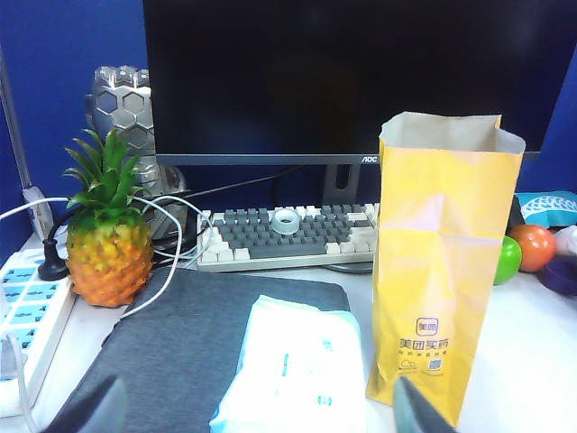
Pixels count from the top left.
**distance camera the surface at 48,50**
605mm

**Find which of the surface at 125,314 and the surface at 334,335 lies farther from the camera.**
the surface at 125,314

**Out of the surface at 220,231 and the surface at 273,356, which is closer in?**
the surface at 273,356

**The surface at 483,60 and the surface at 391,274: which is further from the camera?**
the surface at 483,60

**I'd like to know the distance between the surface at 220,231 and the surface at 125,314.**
213mm

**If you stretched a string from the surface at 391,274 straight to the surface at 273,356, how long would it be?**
139mm

